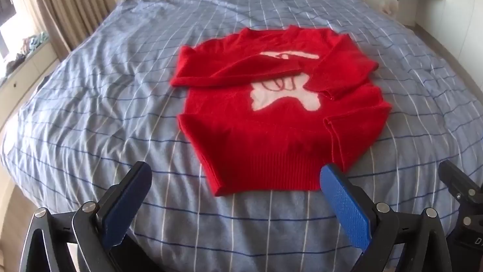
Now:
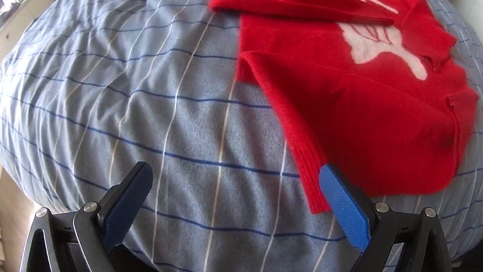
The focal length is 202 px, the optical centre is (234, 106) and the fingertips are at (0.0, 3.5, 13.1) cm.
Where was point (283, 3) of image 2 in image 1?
[212, 78]
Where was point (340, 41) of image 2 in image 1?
[246, 98]
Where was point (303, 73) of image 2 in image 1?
[207, 123]
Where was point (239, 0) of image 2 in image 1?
[185, 80]
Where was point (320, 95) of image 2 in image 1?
[216, 134]
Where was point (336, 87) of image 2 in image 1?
[224, 129]
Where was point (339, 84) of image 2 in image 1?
[227, 127]
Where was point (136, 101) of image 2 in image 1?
[129, 143]
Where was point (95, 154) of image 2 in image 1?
[105, 172]
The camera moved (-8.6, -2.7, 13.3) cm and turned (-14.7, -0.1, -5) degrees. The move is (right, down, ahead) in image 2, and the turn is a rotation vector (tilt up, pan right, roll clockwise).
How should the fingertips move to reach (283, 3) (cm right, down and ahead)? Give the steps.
In image 1: (212, 78)
Lens distortion: too large to triangulate
Estimated depth ≈ 20.1 cm
Right of the camera ≈ 5.5 cm
Down from the camera ≈ -11.5 cm
Offset = (right, down, depth) - fingertips = (5.5, -11.5, 20.1) - (0.0, 3.5, 13.1) = (5.5, -15.0, 7.0) cm
Between the fingers? no
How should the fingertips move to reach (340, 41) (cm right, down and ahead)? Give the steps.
In image 1: (246, 98)
Lens distortion: too large to triangulate
Estimated depth ≈ 18.6 cm
Right of the camera ≈ 11.2 cm
Down from the camera ≈ -6.8 cm
Offset = (right, down, depth) - fingertips = (11.2, -6.8, 18.6) - (0.0, 3.5, 13.1) = (11.2, -10.3, 5.5) cm
Between the fingers? no
